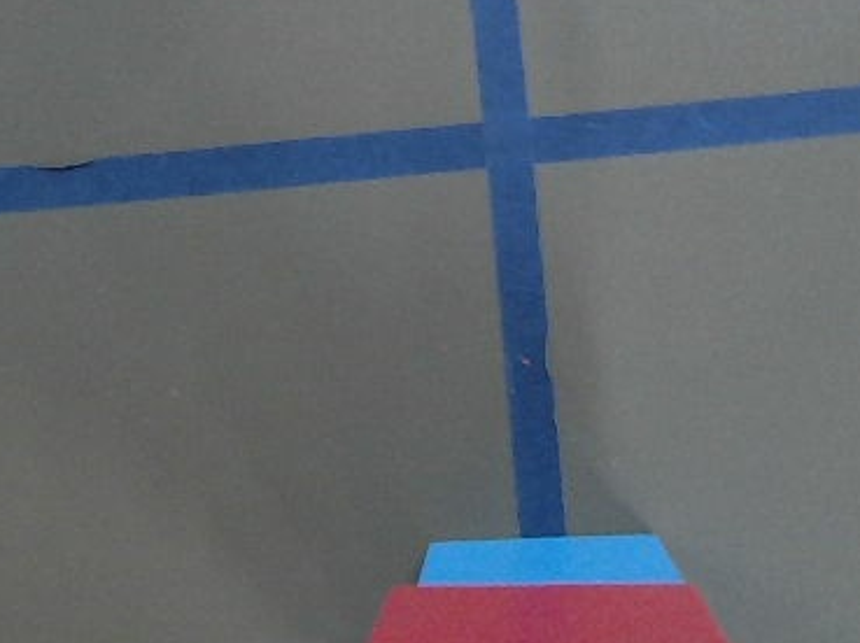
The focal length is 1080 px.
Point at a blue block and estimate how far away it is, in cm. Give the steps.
Location: (544, 560)
Edges: (424, 562), (669, 559)
Size in the image = √((669 - 424)² + (562 - 559)²) = 245 px
Real size ≈ 4.9 cm
Depth = focal length × real size / size in the image = 1080 × 4.9 / 245 = 21.6 cm
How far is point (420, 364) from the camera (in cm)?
23.3
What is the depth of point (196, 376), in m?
0.234
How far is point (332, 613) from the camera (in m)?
0.232
